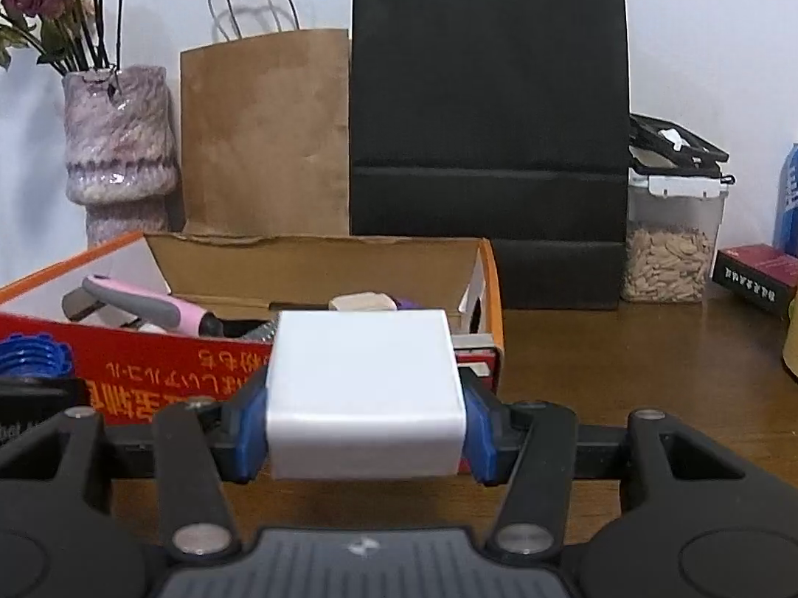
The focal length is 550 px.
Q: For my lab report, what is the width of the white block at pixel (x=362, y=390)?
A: 4.5 cm
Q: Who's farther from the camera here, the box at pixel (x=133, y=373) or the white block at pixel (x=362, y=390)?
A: the box
